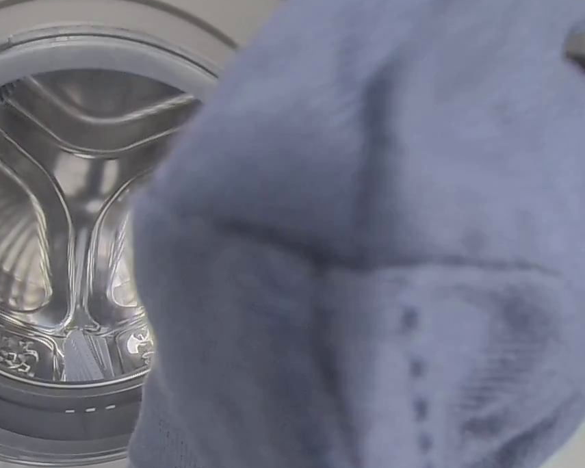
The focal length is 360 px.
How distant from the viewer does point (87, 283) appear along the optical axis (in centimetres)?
50.5

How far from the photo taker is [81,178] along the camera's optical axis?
43.9 cm

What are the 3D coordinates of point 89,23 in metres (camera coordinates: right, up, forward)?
(-0.106, 0.109, 0.165)

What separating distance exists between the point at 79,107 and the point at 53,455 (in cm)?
37.2

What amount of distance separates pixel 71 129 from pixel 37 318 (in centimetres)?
27.6

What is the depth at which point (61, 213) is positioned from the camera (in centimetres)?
44.2

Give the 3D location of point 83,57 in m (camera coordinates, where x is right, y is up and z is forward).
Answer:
(-0.108, 0.092, 0.168)

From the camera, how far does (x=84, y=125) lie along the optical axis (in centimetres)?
41.7

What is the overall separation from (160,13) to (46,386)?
32.4 centimetres

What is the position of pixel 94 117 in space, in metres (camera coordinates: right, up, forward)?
(-0.245, 0.148, 0.421)

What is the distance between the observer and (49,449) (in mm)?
239

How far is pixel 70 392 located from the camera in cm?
30.6

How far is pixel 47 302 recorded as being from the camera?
1.583ft

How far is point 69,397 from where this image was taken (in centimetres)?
30.1

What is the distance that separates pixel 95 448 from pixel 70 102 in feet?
1.23

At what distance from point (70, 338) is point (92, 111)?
0.32 meters

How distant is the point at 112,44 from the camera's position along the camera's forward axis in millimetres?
173
